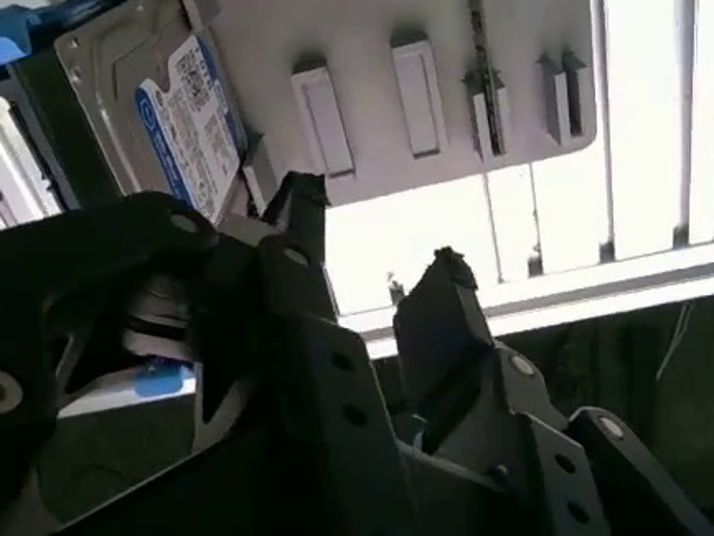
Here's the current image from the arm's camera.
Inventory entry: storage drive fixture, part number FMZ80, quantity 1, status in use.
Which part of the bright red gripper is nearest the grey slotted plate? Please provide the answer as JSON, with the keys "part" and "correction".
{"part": "the tip of the left finger", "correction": "The gripper is black, not bright red."}
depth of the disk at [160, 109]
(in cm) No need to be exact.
Estimated at 22 cm.
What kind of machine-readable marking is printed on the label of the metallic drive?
The label bears a square, QR-style code made up of small dark modules.
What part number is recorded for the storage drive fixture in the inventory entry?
Part number FMZ80
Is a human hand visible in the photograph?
No, none is visible.
